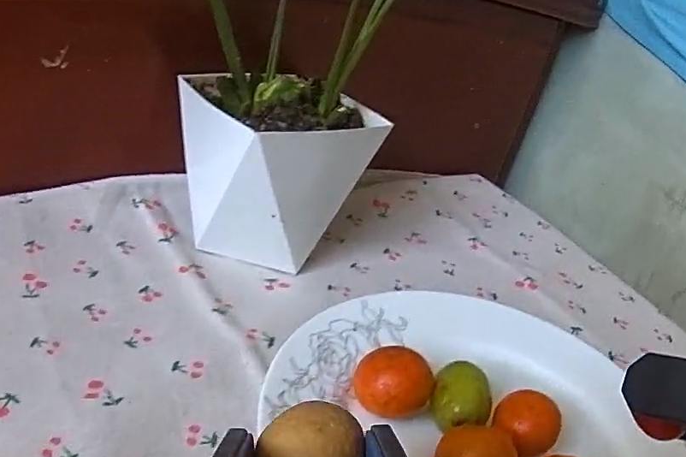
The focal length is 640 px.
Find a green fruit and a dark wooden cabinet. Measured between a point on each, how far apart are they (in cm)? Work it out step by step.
Green fruit: pixel (461, 394), depth ≈ 24.6 cm
Dark wooden cabinet: pixel (141, 39), depth ≈ 31.2 cm
Gap across the image ≈ 22.9 cm
Depth gap = 31.2 - 24.6 = 6.6 cm
Straight-line distance = √(gap across the image² + depth gap²) = √(22.9² + 6.6²) = 23.8 cm
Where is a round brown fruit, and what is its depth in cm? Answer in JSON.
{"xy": [310, 452], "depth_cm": 13.4}
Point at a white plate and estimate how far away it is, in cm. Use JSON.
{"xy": [560, 347], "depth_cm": 31.1}
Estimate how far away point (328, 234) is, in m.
0.385
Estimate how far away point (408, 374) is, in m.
0.247
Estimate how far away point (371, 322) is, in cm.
29.6
